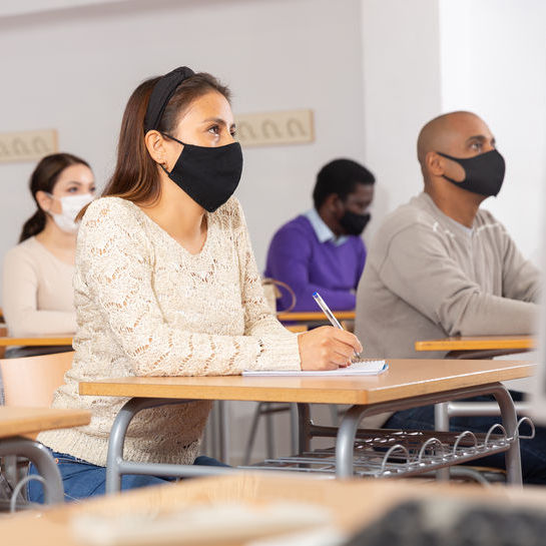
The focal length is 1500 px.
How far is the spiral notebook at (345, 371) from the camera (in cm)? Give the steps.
Edge pixels: (242, 372), (387, 367)
Actual size ≈ 21.1 cm
Apparent size = √((387 − 242)² + (372 − 367)²) = 145 px
Depth = focal length × actual size ÷ apparent size = 1500 × 21.1 ÷ 145 = 218.3 cm
